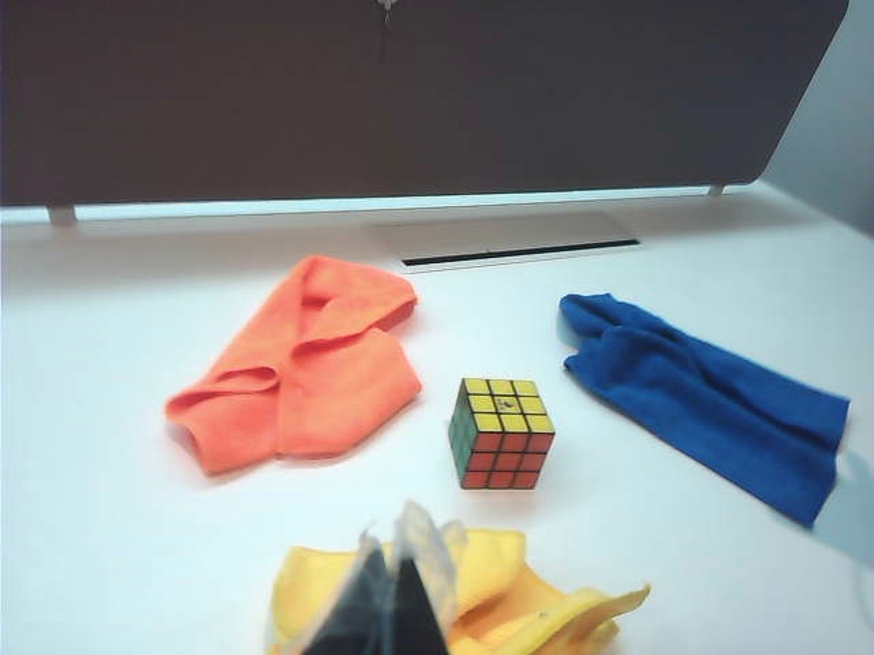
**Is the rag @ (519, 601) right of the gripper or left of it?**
right

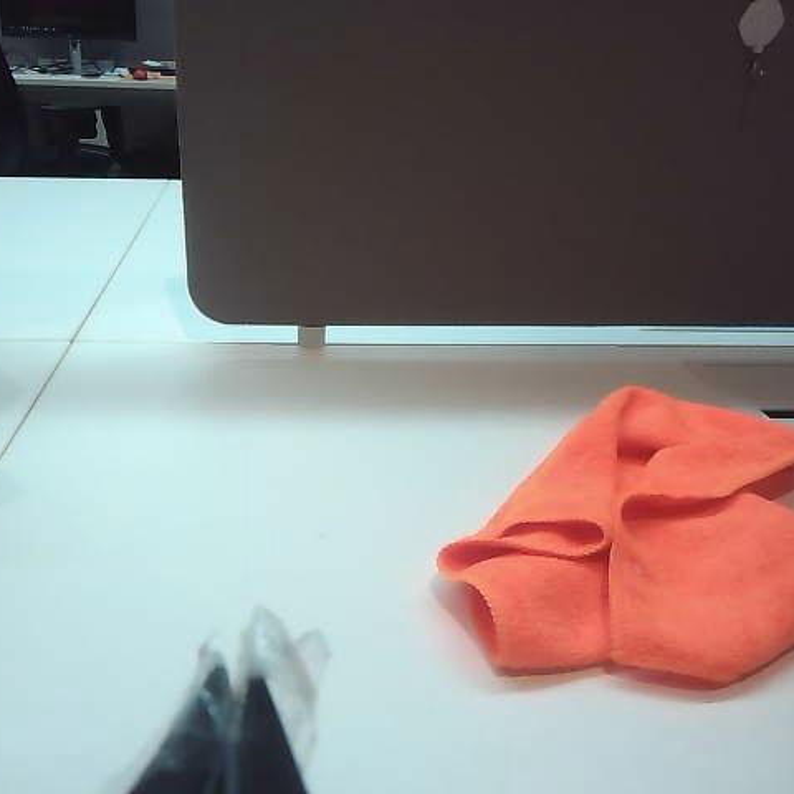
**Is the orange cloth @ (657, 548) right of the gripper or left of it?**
right

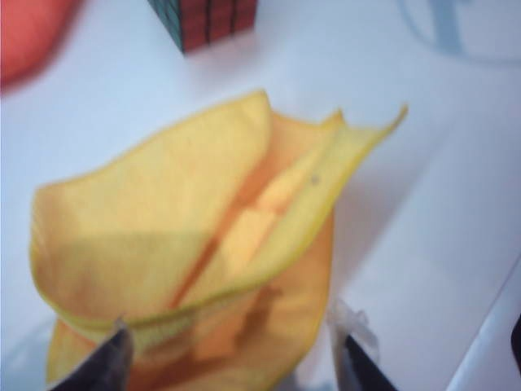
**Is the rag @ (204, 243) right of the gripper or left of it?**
left

